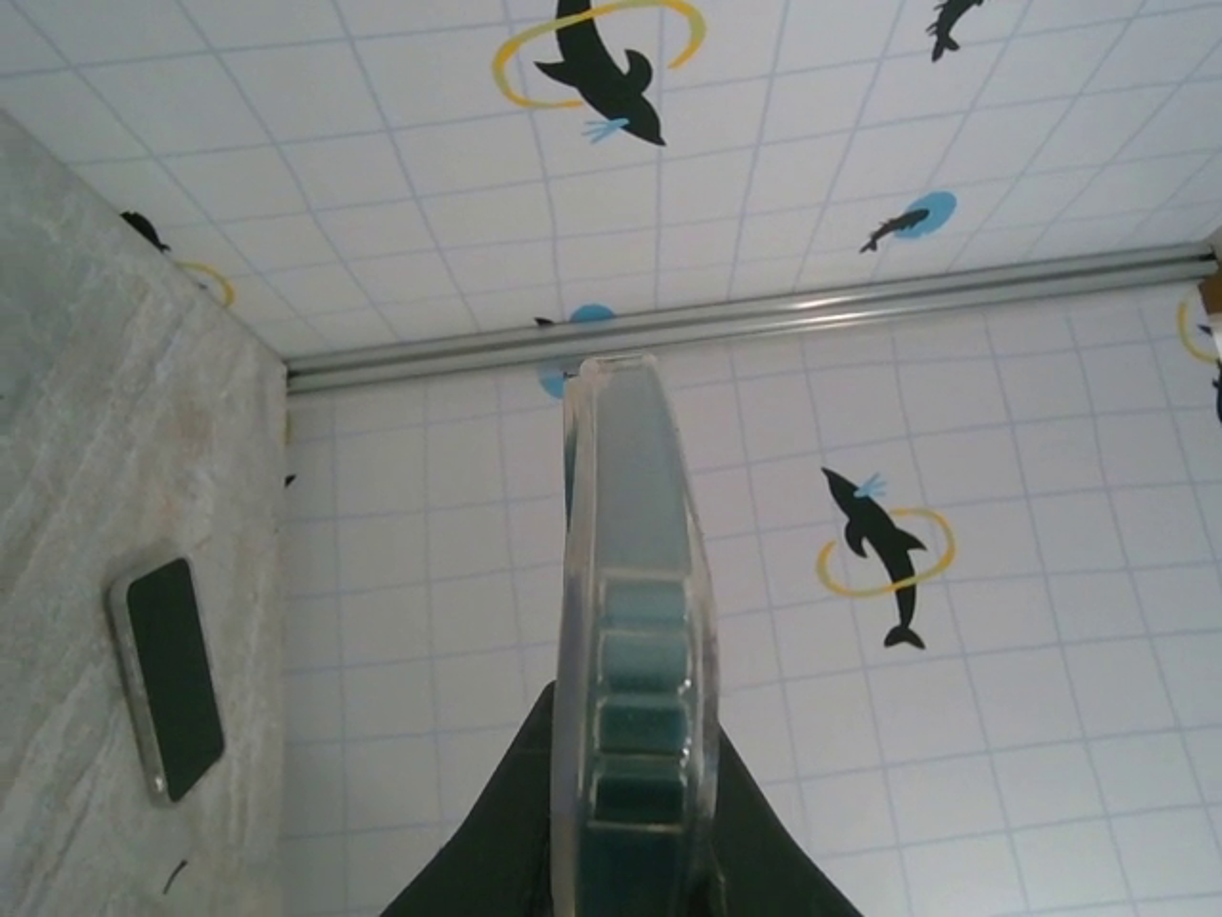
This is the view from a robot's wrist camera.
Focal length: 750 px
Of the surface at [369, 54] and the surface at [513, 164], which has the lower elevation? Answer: The surface at [369, 54]
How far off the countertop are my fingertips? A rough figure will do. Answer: 31 centimeters
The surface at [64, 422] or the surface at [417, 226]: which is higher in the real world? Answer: The surface at [417, 226]
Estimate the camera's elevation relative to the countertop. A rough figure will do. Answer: 31 centimeters
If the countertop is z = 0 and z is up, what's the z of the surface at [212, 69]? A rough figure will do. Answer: 11 centimeters
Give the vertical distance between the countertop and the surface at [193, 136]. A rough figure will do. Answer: 7 centimeters
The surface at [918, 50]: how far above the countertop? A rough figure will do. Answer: 53 centimeters
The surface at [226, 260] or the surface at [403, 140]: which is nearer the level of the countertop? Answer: The surface at [226, 260]
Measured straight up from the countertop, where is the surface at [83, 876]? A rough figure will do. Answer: 0 centimeters
